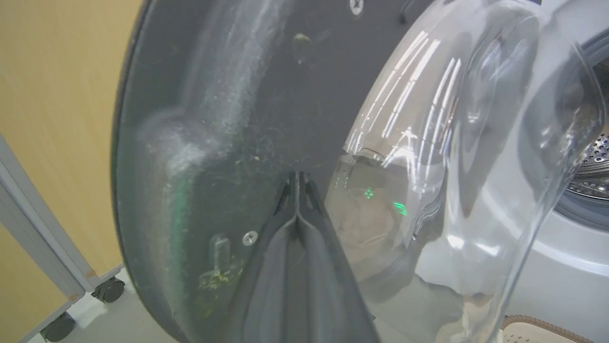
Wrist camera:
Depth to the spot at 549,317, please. Estimated at 451 mm.
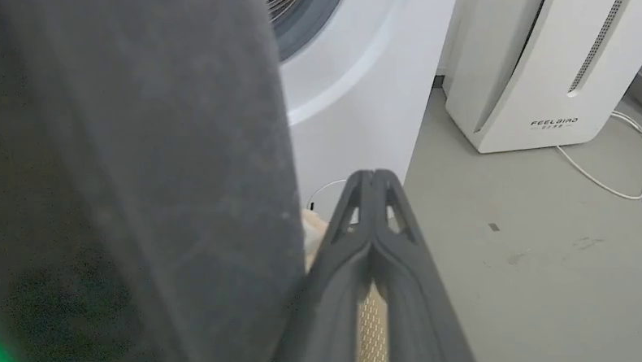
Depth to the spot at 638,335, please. Estimated at 609 mm.
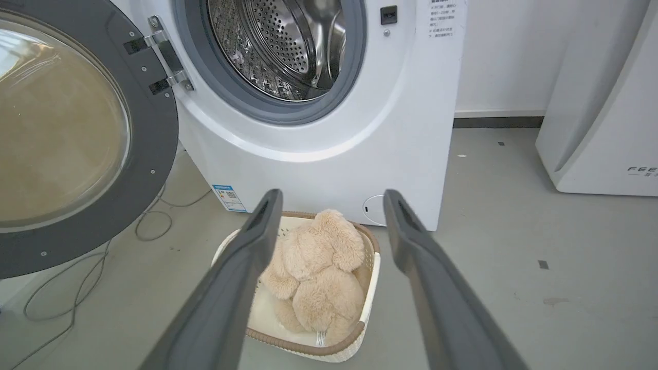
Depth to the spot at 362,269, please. Estimated at 476 mm.
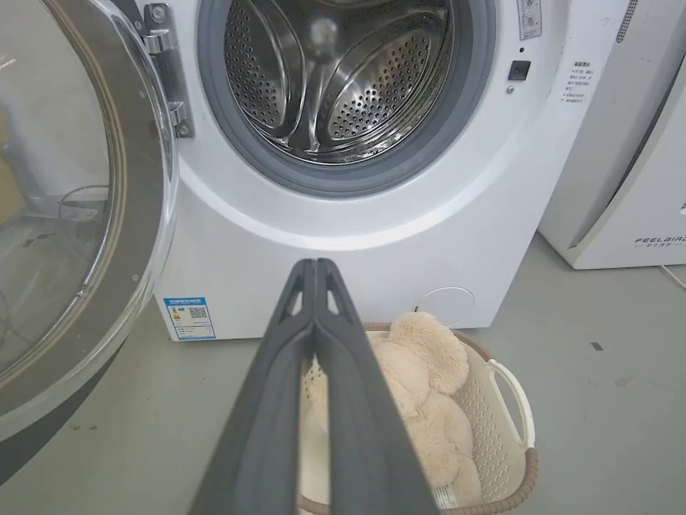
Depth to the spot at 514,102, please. Estimated at 444 mm.
